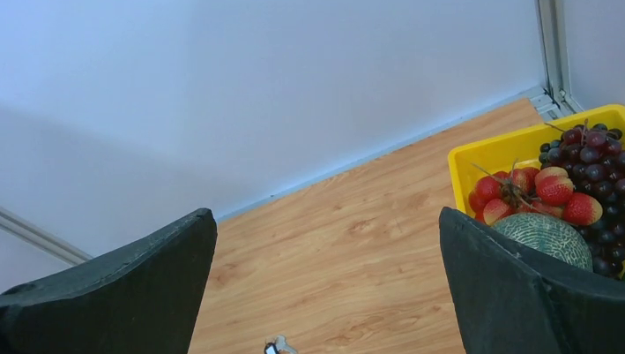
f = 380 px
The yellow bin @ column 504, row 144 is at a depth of 57.0 cm.
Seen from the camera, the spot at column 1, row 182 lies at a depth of 83.9 cm.
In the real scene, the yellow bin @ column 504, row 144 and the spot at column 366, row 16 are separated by 29.6 cm, point to point.
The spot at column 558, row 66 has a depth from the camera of 63.9 cm.
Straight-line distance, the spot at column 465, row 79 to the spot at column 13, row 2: 73.7 cm.
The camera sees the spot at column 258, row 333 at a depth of 65.6 cm.
